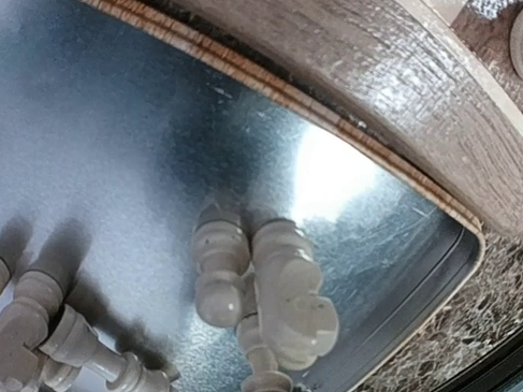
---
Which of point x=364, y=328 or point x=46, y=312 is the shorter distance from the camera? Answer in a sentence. Depth-wise, of point x=364, y=328 and point x=46, y=312, the nearer is point x=46, y=312.
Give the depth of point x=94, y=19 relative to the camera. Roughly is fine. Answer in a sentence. Point x=94, y=19 appears at a camera distance of 70 millimetres.
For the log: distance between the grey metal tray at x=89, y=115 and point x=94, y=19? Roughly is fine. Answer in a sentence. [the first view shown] Between the grey metal tray at x=89, y=115 and point x=94, y=19, the distance is 23 millimetres.
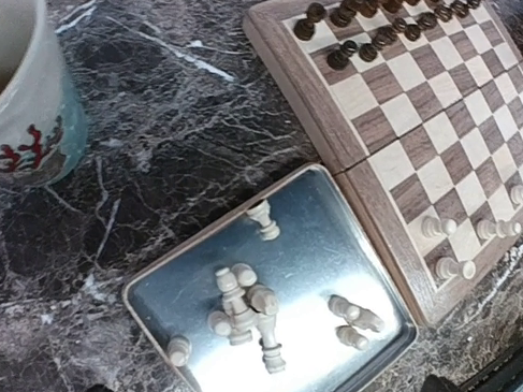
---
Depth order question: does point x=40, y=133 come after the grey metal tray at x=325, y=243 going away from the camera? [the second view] no
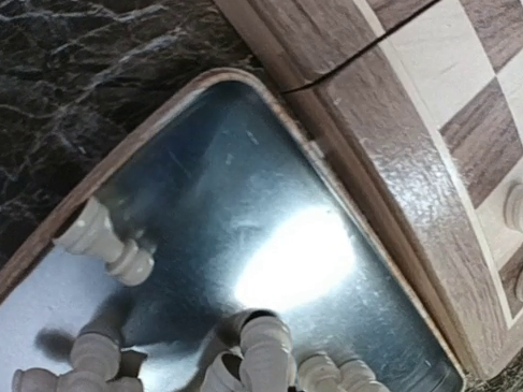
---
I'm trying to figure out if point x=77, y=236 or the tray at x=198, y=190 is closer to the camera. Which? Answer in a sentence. Measured from the camera, the closer of point x=77, y=236 and the tray at x=198, y=190 is point x=77, y=236.
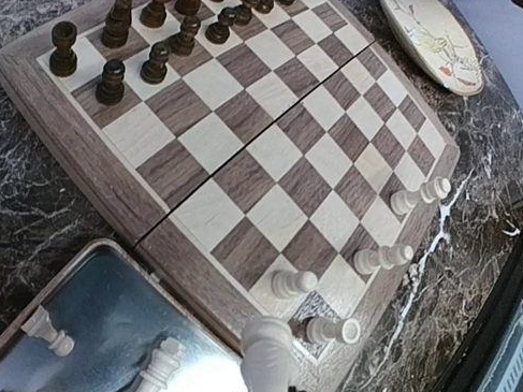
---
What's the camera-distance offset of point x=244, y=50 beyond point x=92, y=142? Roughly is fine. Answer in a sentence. The depth gap between point x=92, y=142 and the farther point x=244, y=50 is 66 millimetres.
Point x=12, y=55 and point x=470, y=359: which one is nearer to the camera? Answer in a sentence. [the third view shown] When point x=12, y=55 and point x=470, y=359 are compared by distance to the camera, the closer is point x=12, y=55.
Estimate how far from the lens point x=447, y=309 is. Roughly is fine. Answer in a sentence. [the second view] The depth at point x=447, y=309 is 263 millimetres.
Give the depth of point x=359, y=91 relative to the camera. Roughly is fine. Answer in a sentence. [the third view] In camera coordinates, point x=359, y=91 has a depth of 84 millimetres.
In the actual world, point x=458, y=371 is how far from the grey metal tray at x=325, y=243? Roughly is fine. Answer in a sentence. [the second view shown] The actual distance between point x=458, y=371 and the grey metal tray at x=325, y=243 is close to 190 millimetres.
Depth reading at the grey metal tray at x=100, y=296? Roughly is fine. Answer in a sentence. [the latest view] Along the camera's viewing axis, the grey metal tray at x=100, y=296 is 179 millimetres out.
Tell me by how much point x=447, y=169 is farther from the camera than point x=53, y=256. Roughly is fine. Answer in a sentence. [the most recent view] From the viewpoint, point x=447, y=169 is farther than point x=53, y=256 by approximately 143 millimetres.
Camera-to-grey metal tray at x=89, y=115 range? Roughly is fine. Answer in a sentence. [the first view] The estimated depth of the grey metal tray at x=89, y=115 from the camera is 81 millimetres.
